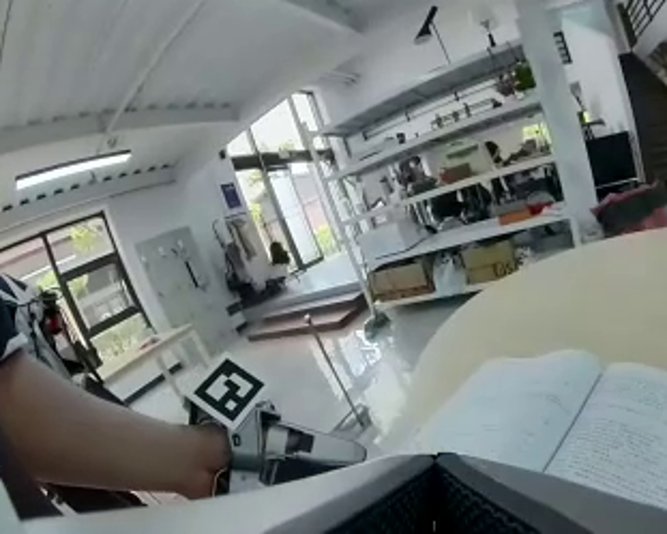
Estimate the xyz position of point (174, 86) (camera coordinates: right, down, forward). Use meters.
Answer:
(-1.707, -1.821, 3.232)

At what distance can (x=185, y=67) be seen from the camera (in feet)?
9.75

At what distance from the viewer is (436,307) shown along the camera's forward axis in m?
2.88

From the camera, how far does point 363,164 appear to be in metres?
2.80

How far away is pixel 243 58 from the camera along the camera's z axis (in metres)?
3.20

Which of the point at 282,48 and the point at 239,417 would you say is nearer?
the point at 239,417

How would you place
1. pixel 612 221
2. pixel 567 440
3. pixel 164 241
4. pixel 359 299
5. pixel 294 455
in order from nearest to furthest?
1. pixel 567 440
2. pixel 294 455
3. pixel 612 221
4. pixel 359 299
5. pixel 164 241

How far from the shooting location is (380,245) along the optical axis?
9.560ft

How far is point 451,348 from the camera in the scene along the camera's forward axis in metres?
0.55

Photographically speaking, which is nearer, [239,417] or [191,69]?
[239,417]

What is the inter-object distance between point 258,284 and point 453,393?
5.81 m

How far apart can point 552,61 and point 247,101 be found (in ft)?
11.43

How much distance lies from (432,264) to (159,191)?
460.0 cm

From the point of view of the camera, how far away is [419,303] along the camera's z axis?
10.504ft

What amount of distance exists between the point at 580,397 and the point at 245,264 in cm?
596.5

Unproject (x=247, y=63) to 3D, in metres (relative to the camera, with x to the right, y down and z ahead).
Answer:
(-0.992, -2.105, 3.292)

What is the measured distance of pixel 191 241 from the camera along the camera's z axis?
5445 millimetres

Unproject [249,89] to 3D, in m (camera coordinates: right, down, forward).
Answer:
(-1.094, -2.129, 3.890)

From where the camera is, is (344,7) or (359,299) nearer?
(344,7)

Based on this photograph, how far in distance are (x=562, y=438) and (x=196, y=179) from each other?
20.920ft

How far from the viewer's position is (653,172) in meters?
3.12

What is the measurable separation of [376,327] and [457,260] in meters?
0.99

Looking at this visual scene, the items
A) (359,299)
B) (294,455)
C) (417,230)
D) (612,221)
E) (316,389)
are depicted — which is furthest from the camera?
(359,299)
